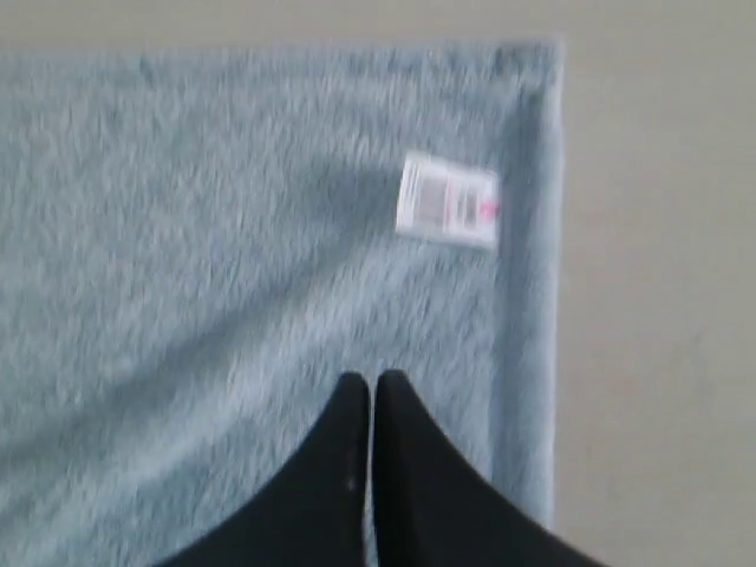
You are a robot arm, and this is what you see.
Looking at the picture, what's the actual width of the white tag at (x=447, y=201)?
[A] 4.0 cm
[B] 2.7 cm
[A] 4.0 cm

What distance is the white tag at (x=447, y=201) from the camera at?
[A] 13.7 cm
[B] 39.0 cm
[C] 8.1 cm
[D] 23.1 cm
[D] 23.1 cm

